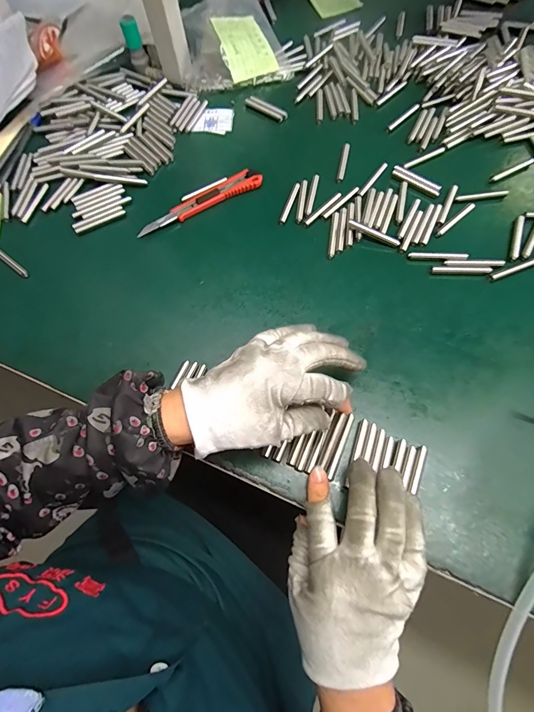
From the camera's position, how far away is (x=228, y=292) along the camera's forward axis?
0.36 meters

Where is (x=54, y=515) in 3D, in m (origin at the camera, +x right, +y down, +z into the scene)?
(-0.160, 0.120, 0.265)

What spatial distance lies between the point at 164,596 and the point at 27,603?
108mm

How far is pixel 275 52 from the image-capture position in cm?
50.3

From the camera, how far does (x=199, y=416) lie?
23.6 cm

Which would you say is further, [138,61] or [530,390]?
[138,61]

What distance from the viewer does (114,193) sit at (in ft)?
1.36

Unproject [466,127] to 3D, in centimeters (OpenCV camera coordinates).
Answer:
(24.6, -28.1, 43.4)

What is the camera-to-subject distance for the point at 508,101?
0.43 metres

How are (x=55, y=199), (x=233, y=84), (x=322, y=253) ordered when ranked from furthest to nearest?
(x=233, y=84) > (x=55, y=199) > (x=322, y=253)

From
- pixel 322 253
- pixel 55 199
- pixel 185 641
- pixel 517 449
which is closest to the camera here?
pixel 185 641

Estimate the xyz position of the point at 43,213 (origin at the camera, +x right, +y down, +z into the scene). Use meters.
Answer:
(-0.264, -0.168, 0.417)

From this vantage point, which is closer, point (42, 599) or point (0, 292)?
point (42, 599)

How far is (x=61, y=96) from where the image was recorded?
0.49 metres

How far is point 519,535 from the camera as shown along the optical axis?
0.27m

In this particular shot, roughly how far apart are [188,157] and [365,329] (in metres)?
0.31

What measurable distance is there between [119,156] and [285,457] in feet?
1.37

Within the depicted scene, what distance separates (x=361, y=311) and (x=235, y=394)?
17.4cm

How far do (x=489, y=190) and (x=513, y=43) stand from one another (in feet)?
0.88

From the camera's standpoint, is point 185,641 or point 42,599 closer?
point 42,599

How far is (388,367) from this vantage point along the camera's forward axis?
32.6 cm

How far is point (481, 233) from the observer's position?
37.9cm

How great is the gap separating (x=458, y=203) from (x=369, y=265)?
0.434 ft
